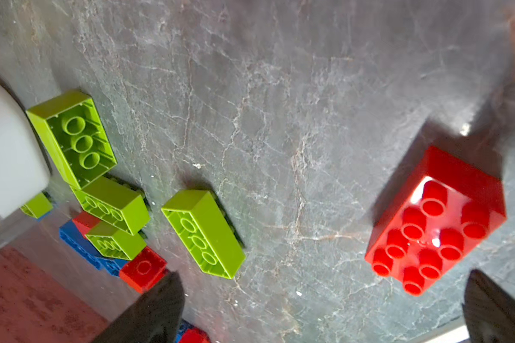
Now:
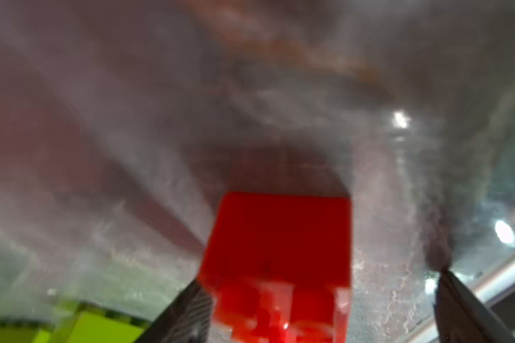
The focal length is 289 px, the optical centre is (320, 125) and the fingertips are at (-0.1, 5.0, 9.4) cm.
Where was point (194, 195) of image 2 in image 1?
[407, 138]
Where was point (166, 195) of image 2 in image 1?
[391, 131]
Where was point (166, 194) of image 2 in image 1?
[391, 131]
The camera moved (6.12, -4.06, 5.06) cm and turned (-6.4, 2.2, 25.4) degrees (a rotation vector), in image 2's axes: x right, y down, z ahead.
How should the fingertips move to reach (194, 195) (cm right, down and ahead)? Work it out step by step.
Same point in image 1: (407, 138)
Lens distortion: small
Without the rotation = (407, 138) rotated by (6.4, -2.2, -25.4) degrees = (386, 71)
Disparity in x = 386 - 194 = 192 px
Pixels from centre = 386 - 320 = 66 px
Depth = (focal length * move right - pixels from centre * move ahead) / disparity = (289 * 6.12 - 66 * 5.06) / 192 = (1768.68 - 333.96) / 192 = 1434.72 / 192 = 7.5 cm
Right of the camera = (x - centre x) * depth / focal length = (194 - 320) * 7.5 / 289 = -3.3 cm
Down from the camera = (y - centre y) * depth / focal length = (195 - 125) * 7.5 / 289 = 1.8 cm
From the fingertips = (right, down, depth) - fingertips = (-3.3, 1.8, 7.5) - (-0.1, 5.0, 9.4) = (-3.2, -3.2, -1.9) cm
Between the fingers? no
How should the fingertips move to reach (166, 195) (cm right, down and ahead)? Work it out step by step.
Same point in image 1: (391, 131)
Lens distortion: small
Without the rotation = (391, 131) rotated by (6.4, -2.2, -25.4) degrees = (369, 71)
Disparity in x = 369 - 166 = 203 px
Pixels from centre = 369 - 320 = 49 px
Depth = (focal length * move right - pixels from centre * move ahead) / disparity = (289 * 6.12 - 49 * 5.06) / 203 = (1768.68 - 247.94) / 203 = 1520.74 / 203 = 7.5 cm
Right of the camera = (x - centre x) * depth / focal length = (166 - 320) * 7.5 / 289 = -4.0 cm
Down from the camera = (y - centre y) * depth / focal length = (195 - 125) * 7.5 / 289 = 1.8 cm
From the fingertips = (right, down, depth) - fingertips = (-4.0, 1.8, 7.5) - (-0.1, 5.0, 9.4) = (-3.9, -3.2, -1.9) cm
Between the fingers? no
